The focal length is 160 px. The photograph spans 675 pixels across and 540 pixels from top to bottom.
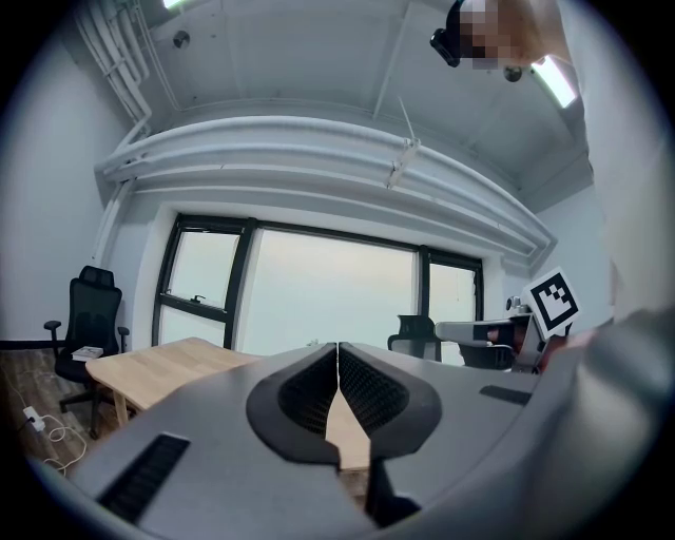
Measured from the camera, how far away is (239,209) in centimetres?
115.4

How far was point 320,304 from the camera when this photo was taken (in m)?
1.34

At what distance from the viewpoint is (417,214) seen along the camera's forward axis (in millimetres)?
1251

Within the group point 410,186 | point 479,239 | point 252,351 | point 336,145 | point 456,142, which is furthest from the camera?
point 456,142

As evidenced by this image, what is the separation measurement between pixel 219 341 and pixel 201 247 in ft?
2.98

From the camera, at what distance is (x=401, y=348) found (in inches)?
38.64

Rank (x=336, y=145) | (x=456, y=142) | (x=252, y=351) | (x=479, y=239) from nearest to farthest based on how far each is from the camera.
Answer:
(x=336, y=145) < (x=252, y=351) < (x=479, y=239) < (x=456, y=142)

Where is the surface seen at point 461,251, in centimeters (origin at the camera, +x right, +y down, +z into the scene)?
(133.9, -17.5, 145.5)

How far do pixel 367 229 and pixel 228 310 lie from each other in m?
1.35

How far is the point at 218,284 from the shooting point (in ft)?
4.12

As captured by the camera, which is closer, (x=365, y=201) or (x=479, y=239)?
(x=365, y=201)

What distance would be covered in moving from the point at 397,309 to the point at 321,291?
726mm

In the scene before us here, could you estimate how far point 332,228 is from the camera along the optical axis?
1.39m

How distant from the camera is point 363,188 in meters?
1.15

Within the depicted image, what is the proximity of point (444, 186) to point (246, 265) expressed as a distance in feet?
5.59

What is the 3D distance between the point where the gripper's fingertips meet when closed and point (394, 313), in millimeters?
1450

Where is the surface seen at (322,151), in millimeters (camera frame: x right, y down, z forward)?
(-90, -718, 850)

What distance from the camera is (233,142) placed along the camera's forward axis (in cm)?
78.1

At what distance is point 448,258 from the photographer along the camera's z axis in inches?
59.40

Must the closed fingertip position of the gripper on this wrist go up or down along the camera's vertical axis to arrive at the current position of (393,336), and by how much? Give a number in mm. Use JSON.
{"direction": "down", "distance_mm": 417}

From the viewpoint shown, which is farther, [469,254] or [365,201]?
[469,254]

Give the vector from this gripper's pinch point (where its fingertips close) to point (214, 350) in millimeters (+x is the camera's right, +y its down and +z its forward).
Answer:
(-755, 455, 658)

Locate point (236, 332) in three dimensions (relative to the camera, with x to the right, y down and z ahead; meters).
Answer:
(-0.857, 0.558, 1.180)

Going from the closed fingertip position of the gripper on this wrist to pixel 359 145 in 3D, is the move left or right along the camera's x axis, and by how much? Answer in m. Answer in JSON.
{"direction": "right", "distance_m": 0.115}

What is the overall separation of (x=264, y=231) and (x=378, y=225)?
3.365ft

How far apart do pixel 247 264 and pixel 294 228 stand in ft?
1.73

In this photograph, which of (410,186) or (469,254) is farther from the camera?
(469,254)
